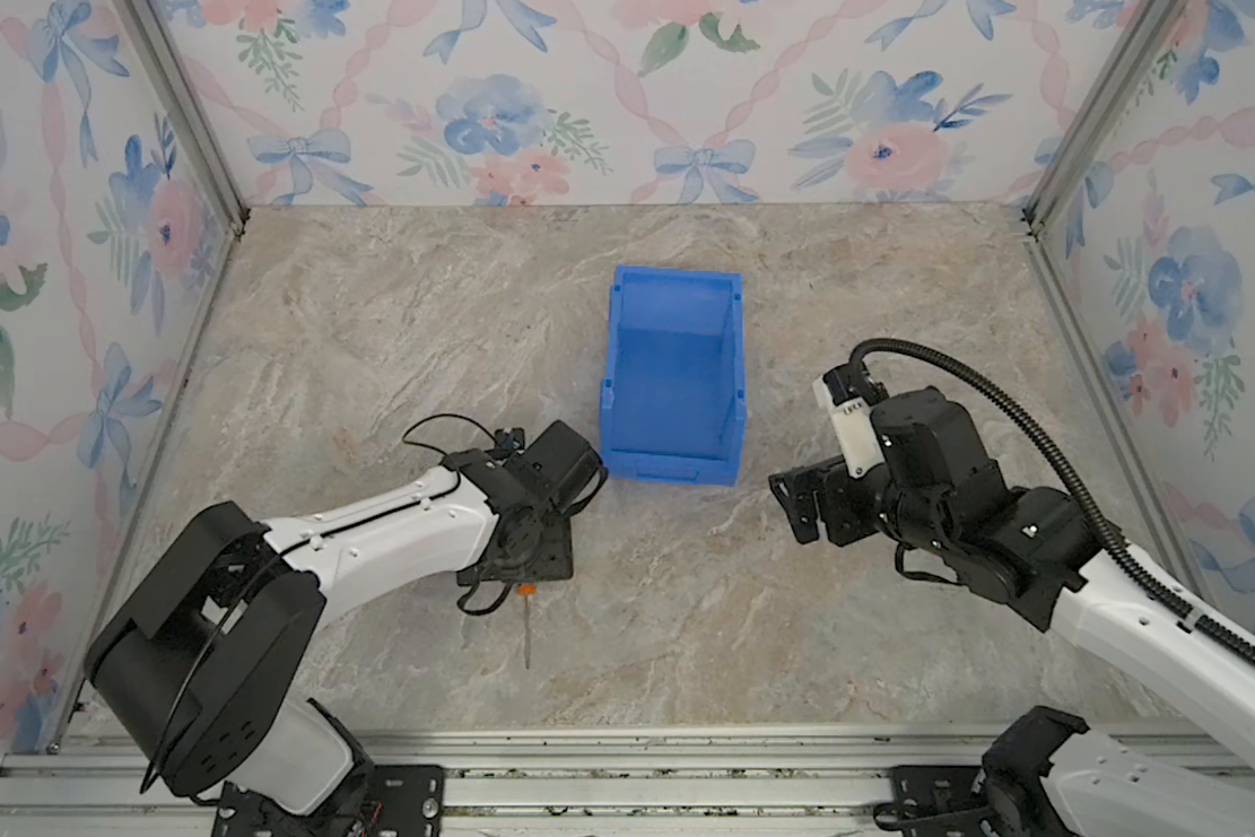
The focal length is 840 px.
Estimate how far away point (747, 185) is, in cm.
123.0
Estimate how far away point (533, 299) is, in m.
1.126
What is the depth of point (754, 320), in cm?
110.9
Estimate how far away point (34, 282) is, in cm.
82.1
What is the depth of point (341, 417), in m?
1.019
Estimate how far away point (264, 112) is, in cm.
112.4
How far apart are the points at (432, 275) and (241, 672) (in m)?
0.753
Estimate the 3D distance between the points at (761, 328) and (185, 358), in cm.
76.7
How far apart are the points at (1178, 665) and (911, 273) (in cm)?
72.1
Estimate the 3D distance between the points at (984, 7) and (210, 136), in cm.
100.5
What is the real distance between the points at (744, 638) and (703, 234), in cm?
55.8
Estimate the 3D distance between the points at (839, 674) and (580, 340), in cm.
48.1
